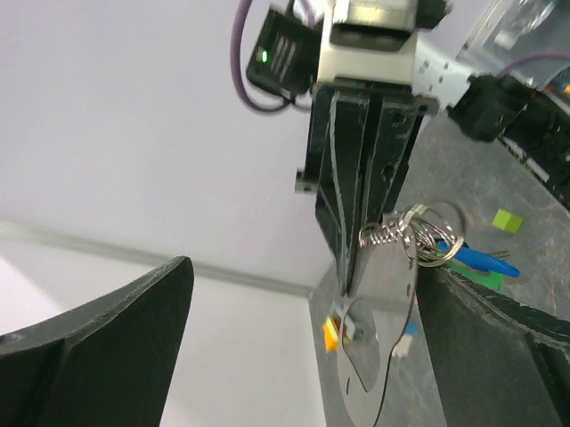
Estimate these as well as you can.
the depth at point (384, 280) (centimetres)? It's roughly 17.9 centimetres from the lens.
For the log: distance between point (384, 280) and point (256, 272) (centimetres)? Somewhere around 98.3 centimetres.
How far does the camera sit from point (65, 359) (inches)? The camera is 2.9 inches from point (65, 359).
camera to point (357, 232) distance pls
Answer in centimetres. Around 23.6 centimetres.
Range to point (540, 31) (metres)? Somewhere near 0.583 metres.
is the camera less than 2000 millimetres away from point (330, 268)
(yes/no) yes
